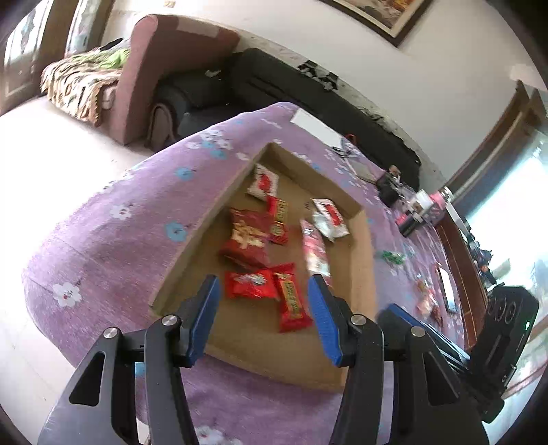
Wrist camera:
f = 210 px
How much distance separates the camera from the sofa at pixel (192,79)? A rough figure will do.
Approx. 105 cm.
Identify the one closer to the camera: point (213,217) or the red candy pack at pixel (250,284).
The red candy pack at pixel (250,284).
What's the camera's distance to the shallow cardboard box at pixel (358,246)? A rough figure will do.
Approx. 30 cm.
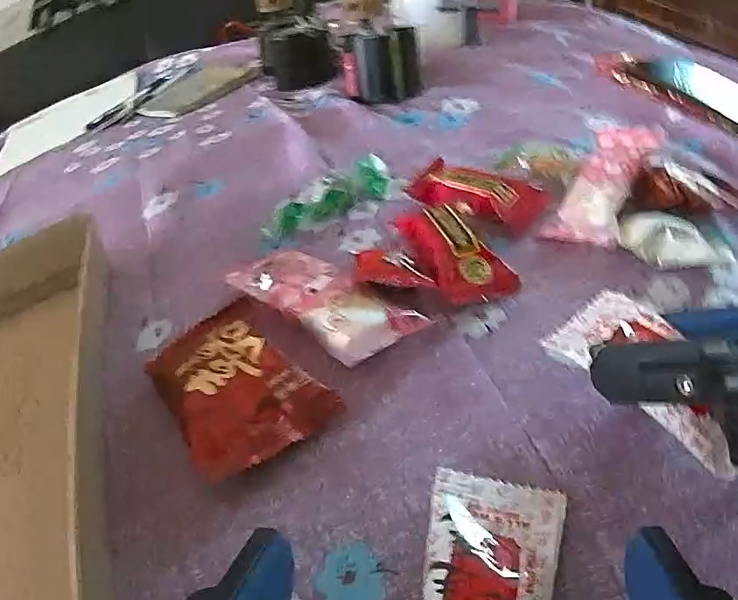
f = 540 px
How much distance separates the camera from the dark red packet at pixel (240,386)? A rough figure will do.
Approx. 18 cm.
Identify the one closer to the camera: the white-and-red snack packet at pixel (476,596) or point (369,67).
The white-and-red snack packet at pixel (476,596).
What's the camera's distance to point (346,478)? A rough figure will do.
Approx. 16 cm.
